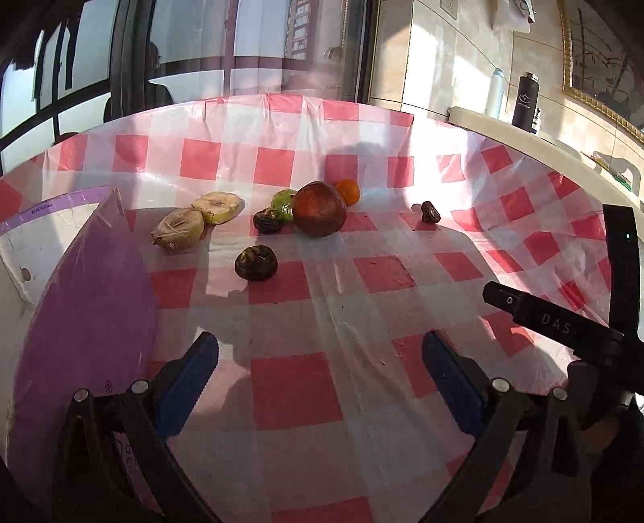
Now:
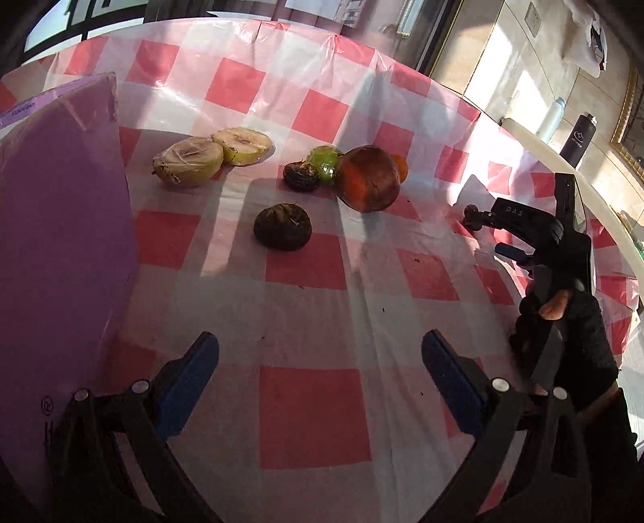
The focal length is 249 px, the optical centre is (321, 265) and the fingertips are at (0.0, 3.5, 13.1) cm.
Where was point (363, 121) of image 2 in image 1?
[310, 160]
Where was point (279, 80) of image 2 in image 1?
[232, 145]
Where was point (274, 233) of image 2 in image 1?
[249, 269]
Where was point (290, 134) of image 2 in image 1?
[254, 187]
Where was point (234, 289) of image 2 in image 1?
[227, 313]
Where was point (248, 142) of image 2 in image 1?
[220, 203]
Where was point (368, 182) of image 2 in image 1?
[315, 213]
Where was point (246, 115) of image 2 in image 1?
[215, 181]
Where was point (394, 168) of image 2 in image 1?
[335, 194]
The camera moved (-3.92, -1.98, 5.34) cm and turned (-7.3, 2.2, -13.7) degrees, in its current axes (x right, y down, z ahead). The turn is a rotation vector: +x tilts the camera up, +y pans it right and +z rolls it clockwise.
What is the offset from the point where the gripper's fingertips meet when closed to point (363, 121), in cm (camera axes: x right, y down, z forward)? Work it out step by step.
Match in image 1: (310, 160)
Lens distortion: too large to triangulate
Depth ≈ 27.3 cm
Right of the camera ≈ 5.3 cm
Down from the camera ≈ -18.1 cm
From the fingertips = (right, down, depth) - fingertips = (5.3, -18.1, 27.3) - (0.0, 3.5, 13.1) = (5.3, -21.6, 14.2) cm
Would the fingertips close on that exact spot? no
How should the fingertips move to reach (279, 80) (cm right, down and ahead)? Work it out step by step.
Match in image 1: (232, 145)
Lens distortion: large, but it has little effect on this depth
Without the rotation = (232, 145) rotated by (7.3, -2.2, 13.7) degrees = (252, 80)
Parallax in x = 252 - 279 = -27 px
Pixels from centre = 252 - 321 = -69 px
Depth = (focal length * move right - pixels from centre * move ahead) / parallax = (249 * (-3.92) - (-69) * 5.34) / (-27) = (-976.08 - (-368.46)) / (-27) = -607.62 / (-27) = 22.5 cm
Right of the camera ≈ -4.8 cm
Down from the camera ≈ -21.2 cm
From the fingertips = (right, down, depth) - fingertips = (-4.8, -21.2, 22.5) - (0.0, 3.5, 13.1) = (-4.8, -24.7, 9.4) cm
Would the fingertips close on that exact spot? no
